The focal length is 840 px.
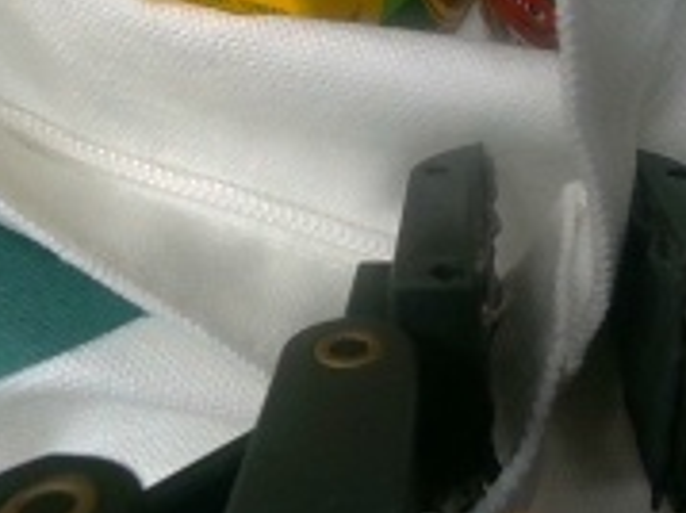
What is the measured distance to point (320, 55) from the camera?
3.80 inches

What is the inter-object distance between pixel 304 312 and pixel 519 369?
0.100ft

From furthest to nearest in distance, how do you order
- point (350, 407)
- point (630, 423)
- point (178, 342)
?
1. point (178, 342)
2. point (630, 423)
3. point (350, 407)

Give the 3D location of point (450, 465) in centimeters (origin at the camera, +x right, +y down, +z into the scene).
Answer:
(1.0, 2.0, 8.0)

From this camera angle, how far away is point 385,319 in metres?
0.081

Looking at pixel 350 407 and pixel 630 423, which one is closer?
pixel 350 407

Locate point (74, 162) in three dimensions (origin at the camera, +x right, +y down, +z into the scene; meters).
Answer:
(-0.037, -0.013, 0.122)

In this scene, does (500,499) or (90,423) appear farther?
(90,423)

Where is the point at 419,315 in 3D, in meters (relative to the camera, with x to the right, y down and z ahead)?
(0.007, 0.005, 0.076)

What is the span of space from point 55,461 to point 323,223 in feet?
0.176

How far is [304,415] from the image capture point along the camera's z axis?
0.217ft

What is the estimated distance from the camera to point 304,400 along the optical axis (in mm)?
68

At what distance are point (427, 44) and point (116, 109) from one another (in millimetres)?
46

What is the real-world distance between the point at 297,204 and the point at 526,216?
3.2 cm

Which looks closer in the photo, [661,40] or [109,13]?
[661,40]

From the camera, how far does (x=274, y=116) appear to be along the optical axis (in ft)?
0.344

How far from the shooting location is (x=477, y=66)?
0.094 metres

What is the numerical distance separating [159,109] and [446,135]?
0.128ft

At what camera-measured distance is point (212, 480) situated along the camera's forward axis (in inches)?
2.77

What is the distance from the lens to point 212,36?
9.9 centimetres

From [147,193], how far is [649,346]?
0.071 metres

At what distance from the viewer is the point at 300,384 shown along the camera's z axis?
6.9 centimetres

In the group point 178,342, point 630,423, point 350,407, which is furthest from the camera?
point 178,342
